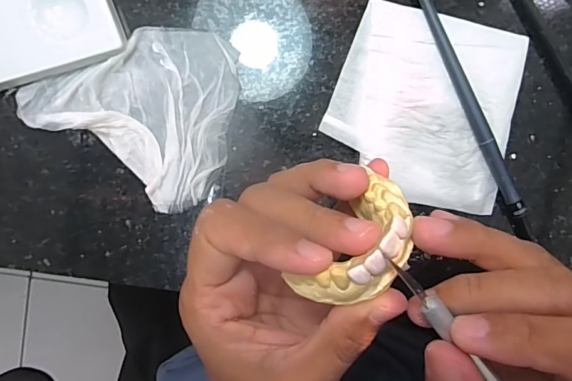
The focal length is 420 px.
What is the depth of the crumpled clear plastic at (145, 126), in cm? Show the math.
Endpoints: (14, 97), (239, 97)
Physical size ≈ 10.8 cm
Size in the image = 239 − 14 = 225 px
Depth = focal length × physical size ÷ size in the image = 420 × 10.8 ÷ 225 = 20.2 cm
